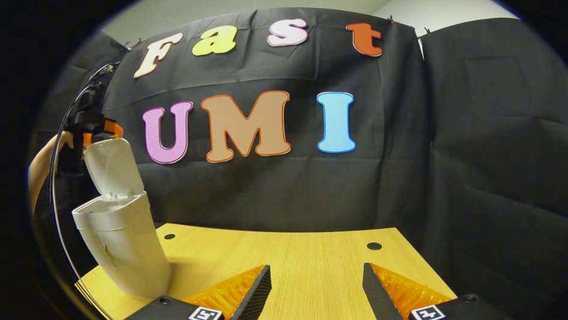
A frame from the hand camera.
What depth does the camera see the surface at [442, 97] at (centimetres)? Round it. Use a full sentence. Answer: In camera coordinates, the surface at [442, 97] has a depth of 69 centimetres.
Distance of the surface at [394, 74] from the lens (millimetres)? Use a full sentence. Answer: The distance from the camera to the surface at [394, 74] is 757 millimetres.
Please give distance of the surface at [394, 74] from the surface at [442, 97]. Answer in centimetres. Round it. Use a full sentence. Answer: A string stretched from the surface at [394, 74] to the surface at [442, 97] would measure 26 centimetres.
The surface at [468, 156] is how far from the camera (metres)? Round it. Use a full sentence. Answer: Along the camera's viewing axis, the surface at [468, 156] is 0.56 metres out.
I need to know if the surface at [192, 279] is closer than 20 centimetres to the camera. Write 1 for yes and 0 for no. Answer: 0
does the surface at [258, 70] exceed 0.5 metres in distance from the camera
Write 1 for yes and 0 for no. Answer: 1
